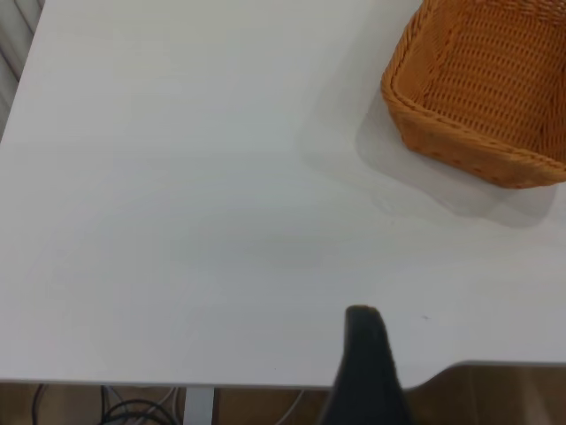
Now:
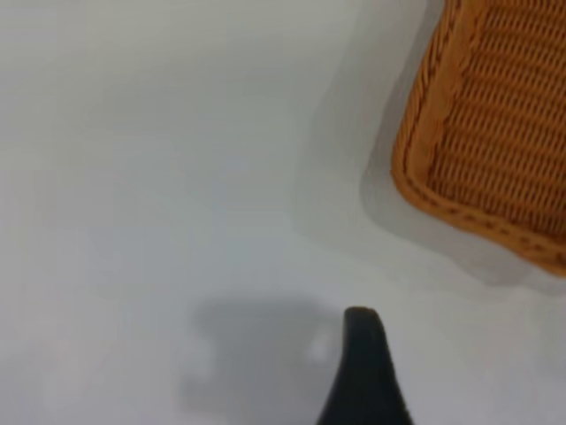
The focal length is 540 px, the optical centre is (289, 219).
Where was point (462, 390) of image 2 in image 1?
[432, 293]
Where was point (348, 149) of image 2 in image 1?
[349, 104]
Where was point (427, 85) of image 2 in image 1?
[414, 29]
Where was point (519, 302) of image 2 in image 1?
[485, 230]
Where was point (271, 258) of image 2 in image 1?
[277, 176]
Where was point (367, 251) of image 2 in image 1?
[358, 179]
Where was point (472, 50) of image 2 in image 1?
[452, 40]
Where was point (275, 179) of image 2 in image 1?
[287, 119]
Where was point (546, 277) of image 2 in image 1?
[508, 213]
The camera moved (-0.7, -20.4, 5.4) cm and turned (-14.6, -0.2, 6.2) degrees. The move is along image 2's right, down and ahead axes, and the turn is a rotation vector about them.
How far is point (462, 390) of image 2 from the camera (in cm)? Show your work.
Match in image 1: (432, 293)
Lens distortion: small
Corrected for the turn = (432, 293) rotated by (14.6, 0.2, -6.2) degrees = (434, 139)
Disparity in y = 139 − 390 = -251 px
Pixels from centre = 139 − 219 = -80 px
Depth = (focal length × move down − pixels from centre × move ahead) / disparity = (540 × (-20.4) − (-80) × 5.4) / (-251) = (-11016 − (-432)) / (-251) = -10584 / (-251) = 42.2 cm
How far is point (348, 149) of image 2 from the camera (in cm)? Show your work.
Match in image 1: (349, 104)
Lens distortion: small
Corrected for the turn = (349, 104) rotated by (14.6, 0.2, -6.2) degrees = (335, -58)
Disparity in y = -58 − 149 = -207 px
Pixels from centre = -58 − 219 = -277 px
Depth = (focal length × move down − pixels from centre × move ahead) / disparity = (540 × (-20.4) − (-277) × 5.4) / (-207) = (-11016 − (-1495.8)) / (-207) = -9520.2 / (-207) = 46.0 cm
